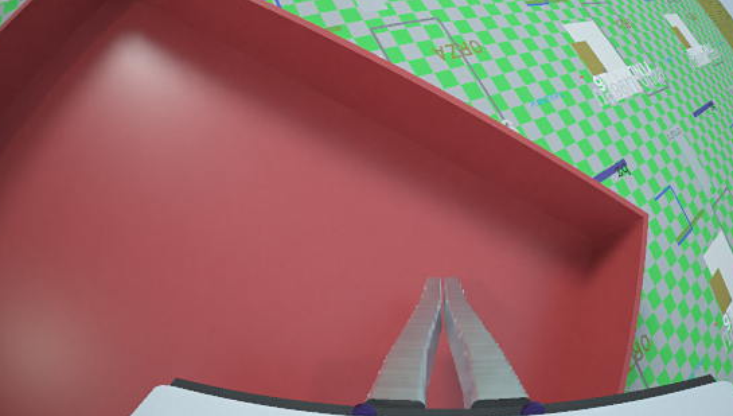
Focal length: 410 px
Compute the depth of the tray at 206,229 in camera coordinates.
6.2 inches
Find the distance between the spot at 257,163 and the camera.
6.8 inches
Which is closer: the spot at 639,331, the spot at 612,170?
The spot at 639,331
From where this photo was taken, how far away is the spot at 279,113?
7.2 inches
